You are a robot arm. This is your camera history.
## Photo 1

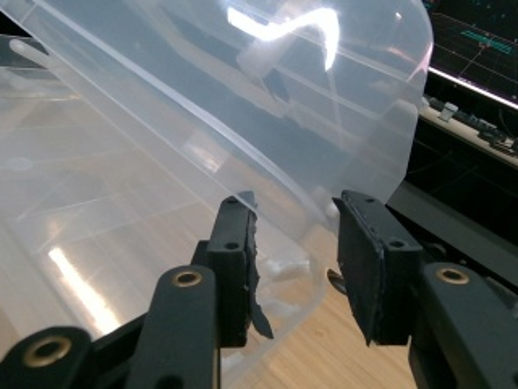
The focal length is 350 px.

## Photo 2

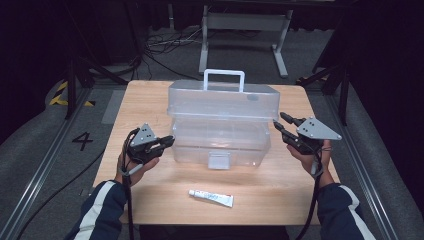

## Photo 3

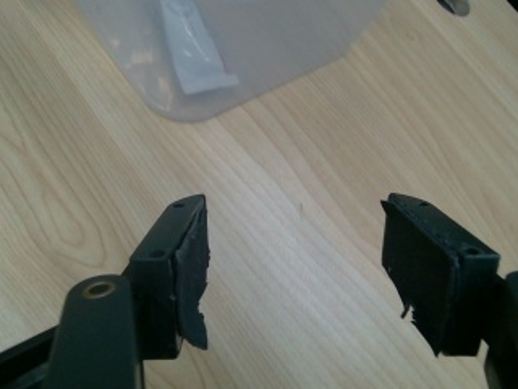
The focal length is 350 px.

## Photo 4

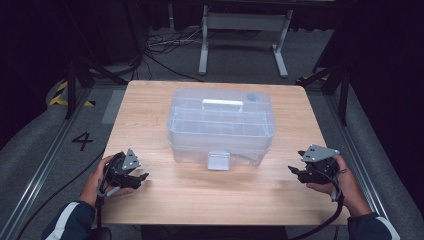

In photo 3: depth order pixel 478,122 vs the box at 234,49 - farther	Pixel 478,122.
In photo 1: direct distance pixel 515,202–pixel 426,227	1.5 feet.
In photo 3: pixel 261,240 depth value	0.6 feet.
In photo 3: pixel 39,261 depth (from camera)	0.5 feet.
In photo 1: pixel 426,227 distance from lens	5.3 feet.
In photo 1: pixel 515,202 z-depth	5.3 feet.
